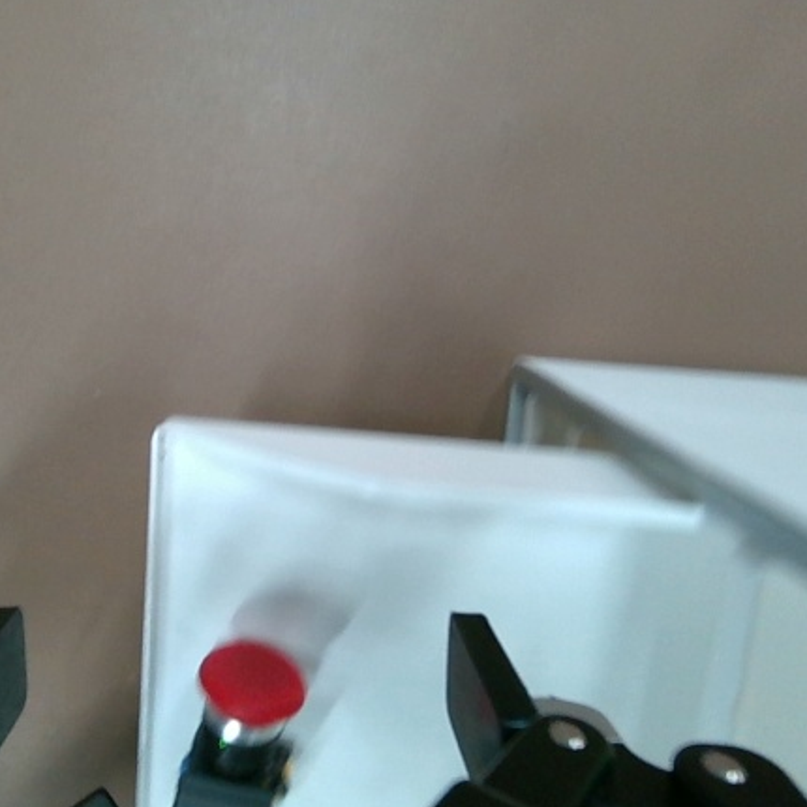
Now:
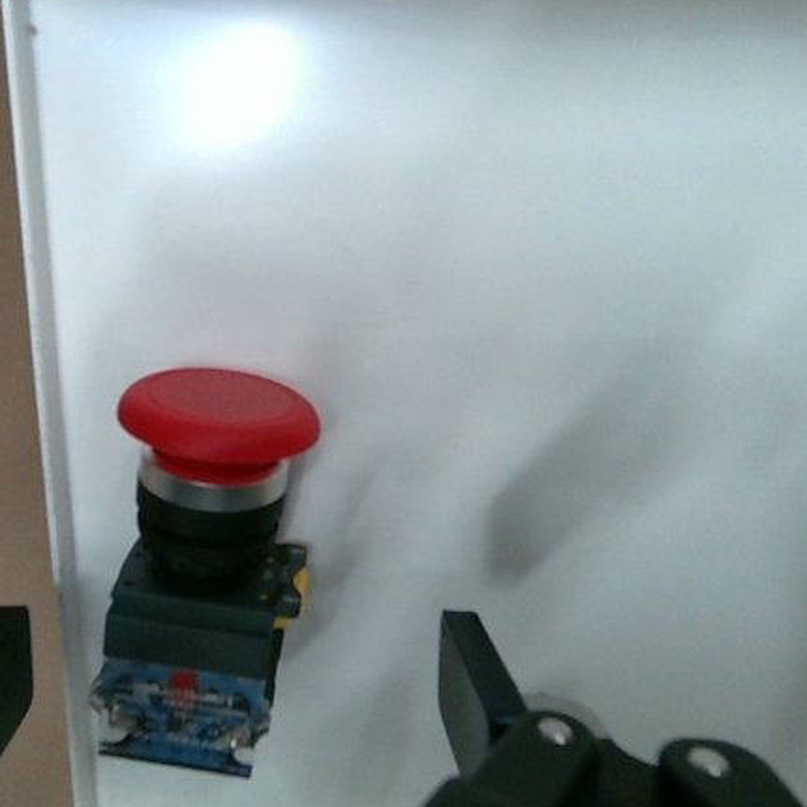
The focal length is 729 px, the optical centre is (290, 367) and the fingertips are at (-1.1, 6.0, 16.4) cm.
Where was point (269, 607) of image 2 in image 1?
[270, 789]
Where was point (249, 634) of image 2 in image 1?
out of view
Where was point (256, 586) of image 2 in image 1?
[262, 776]
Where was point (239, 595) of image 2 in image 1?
[253, 781]
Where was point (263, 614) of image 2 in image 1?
[266, 794]
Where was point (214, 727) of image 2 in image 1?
out of view
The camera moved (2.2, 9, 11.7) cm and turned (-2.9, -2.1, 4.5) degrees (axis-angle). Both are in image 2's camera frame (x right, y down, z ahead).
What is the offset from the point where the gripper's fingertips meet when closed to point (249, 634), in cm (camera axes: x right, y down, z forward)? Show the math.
Same point in image 1: out of view, so can't triangulate
Depth: about 17.5 cm
Right of the camera = (x - centre x) * depth / focal length = (249 - 290) * 17.5 / 729 = -1.0 cm
Down from the camera = (y - centre y) * depth / focal length = (634 - 367) * 17.5 / 729 = 6.4 cm
Offset = (right, down, depth) - fingertips = (-1.0, 6.4, 17.5) - (-1.1, 6.0, 16.4) = (0.1, 0.4, 1.1) cm
Between the fingers? maybe
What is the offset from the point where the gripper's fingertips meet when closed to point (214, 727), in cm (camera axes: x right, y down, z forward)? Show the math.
Same point in image 1: out of view, so can't triangulate
Depth: about 18.2 cm
Right of the camera = (x - centre x) * depth / focal length = (214 - 290) * 18.2 / 729 = -1.9 cm
Down from the camera = (y - centre y) * depth / focal length = (727 - 367) * 18.2 / 729 = 9.0 cm
Offset = (right, down, depth) - fingertips = (-1.9, 9.0, 18.2) - (-1.1, 6.0, 16.4) = (-0.8, 3.0, 1.8) cm
Between the fingers? no
